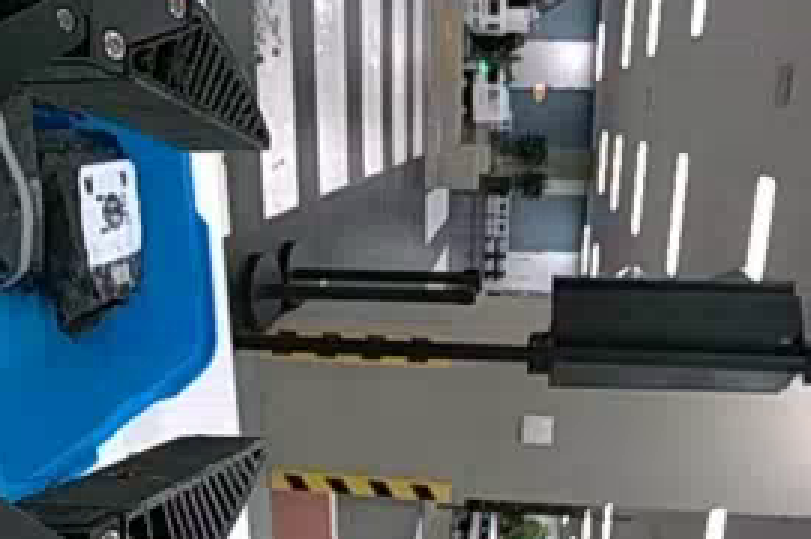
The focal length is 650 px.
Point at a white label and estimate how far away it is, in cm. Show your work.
Pixel: (106, 181)
Endpoints: (106, 164), (113, 259)
Size in the image = sqrt((113 - 106)^2 + (259 - 164)^2) = 95 px
Physical size ≈ 6.5 cm
Distance from the camera = focal length * physical size / size in the image = 650 * 6.5 / 95 = 44.5 cm
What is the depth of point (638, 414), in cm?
267.5
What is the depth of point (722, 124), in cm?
549.5
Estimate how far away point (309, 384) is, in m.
2.734
